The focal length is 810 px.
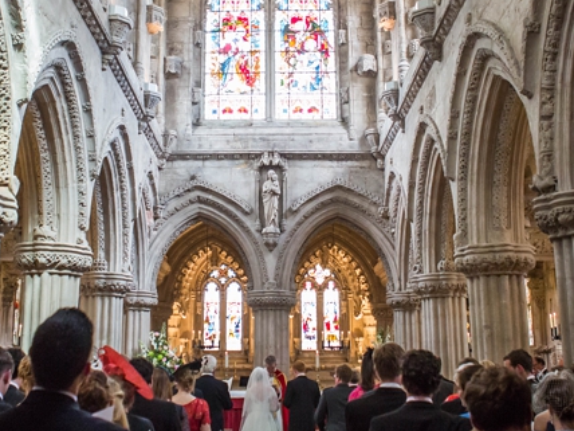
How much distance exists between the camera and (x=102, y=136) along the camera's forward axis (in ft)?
42.3

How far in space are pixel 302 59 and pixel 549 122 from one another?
45.3 ft

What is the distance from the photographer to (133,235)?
56.3ft

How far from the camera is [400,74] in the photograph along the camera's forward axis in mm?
17574

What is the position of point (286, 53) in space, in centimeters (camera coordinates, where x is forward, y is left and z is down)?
(2190, 2, -442)

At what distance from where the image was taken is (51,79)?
35.1 feet

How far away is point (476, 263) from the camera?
11605 mm

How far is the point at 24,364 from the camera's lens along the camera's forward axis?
428 cm

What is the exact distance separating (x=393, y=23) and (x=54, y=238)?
10.7 metres

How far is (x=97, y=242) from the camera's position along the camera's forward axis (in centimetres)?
1519

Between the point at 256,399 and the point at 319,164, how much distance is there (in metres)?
11.0

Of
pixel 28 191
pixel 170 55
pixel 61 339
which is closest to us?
pixel 61 339

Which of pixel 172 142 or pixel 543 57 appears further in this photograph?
pixel 172 142

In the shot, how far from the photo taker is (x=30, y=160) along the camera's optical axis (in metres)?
11.0

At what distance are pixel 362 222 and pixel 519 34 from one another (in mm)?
11169

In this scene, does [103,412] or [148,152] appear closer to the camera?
[103,412]

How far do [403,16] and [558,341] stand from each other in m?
7.60

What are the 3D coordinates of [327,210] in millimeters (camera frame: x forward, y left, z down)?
(20165, -1001, -145)

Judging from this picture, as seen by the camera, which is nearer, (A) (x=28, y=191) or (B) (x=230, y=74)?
(A) (x=28, y=191)

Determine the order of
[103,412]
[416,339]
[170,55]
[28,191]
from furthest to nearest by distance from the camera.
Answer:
[170,55]
[416,339]
[28,191]
[103,412]

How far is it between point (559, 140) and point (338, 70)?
1373 centimetres

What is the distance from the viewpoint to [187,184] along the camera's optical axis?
65.9ft

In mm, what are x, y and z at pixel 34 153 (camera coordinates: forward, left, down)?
(11001, 3485, -849)
